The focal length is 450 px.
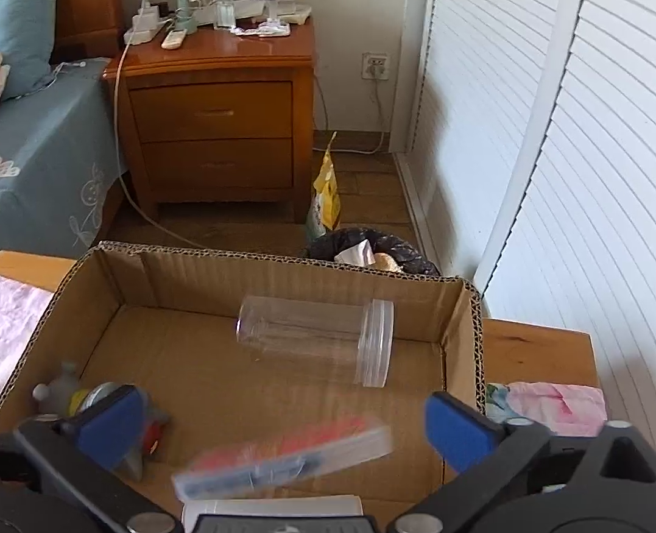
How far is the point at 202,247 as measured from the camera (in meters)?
1.147

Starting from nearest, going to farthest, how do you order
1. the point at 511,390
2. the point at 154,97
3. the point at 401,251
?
1. the point at 511,390
2. the point at 401,251
3. the point at 154,97

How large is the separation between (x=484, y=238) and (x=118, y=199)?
2.864ft

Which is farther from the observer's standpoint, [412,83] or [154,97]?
[412,83]

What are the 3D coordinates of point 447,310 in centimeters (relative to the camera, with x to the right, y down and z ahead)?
(7.7, 2.7, 28.2)

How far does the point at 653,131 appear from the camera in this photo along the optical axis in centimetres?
33.9

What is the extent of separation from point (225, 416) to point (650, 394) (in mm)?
384

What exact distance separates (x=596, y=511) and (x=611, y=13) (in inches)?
20.33

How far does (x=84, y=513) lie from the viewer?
5.1cm

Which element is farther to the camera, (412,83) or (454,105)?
(412,83)

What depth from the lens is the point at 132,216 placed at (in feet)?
3.856

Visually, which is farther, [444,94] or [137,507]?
[444,94]

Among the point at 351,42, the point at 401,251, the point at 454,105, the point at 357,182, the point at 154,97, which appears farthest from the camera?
the point at 357,182

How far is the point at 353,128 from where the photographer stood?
1.470 metres

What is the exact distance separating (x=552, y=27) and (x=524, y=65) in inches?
4.48

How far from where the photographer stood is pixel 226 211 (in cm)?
124.2

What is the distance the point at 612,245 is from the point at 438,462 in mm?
331

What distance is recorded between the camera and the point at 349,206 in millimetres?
1322

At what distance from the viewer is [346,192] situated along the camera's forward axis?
4.486ft

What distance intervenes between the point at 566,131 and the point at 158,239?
99.5cm

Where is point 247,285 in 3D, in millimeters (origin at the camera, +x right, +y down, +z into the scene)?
(-51, 12, 286)

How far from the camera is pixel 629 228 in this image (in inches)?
15.39

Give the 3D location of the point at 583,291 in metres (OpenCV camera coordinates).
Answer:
(0.304, 0.026, 0.478)
